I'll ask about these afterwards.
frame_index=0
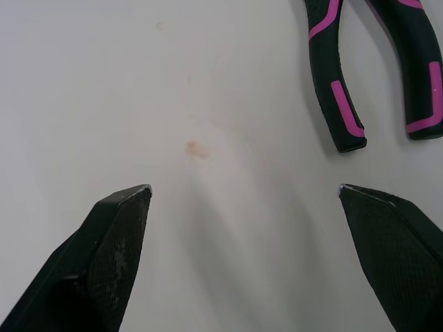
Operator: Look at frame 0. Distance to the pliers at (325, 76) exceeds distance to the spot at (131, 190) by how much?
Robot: The difference in camera distance, the pliers at (325, 76) minus the spot at (131, 190), is 36mm.
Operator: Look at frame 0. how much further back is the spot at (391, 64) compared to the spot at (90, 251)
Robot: The depth of the spot at (391, 64) exceeds that of the spot at (90, 251) by 78mm.
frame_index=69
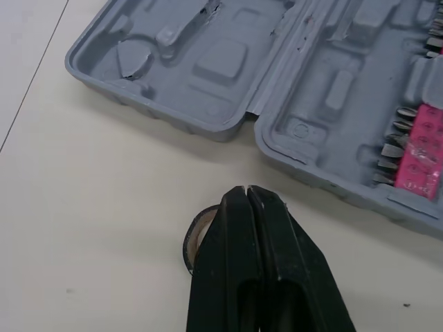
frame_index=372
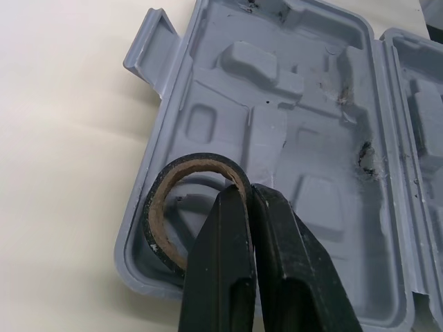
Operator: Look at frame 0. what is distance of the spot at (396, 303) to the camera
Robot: The scene depth at the spot at (396, 303) is 69mm.
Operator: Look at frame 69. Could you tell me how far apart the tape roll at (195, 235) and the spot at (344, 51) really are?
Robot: The segment joining the tape roll at (195, 235) and the spot at (344, 51) has a length of 136mm.
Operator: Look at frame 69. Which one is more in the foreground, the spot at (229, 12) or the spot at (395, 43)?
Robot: Checking the spot at (229, 12) against the spot at (395, 43), the one with less depth is the spot at (395, 43).
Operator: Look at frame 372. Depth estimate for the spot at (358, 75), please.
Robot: By my estimate, the spot at (358, 75) is 168mm from the camera.
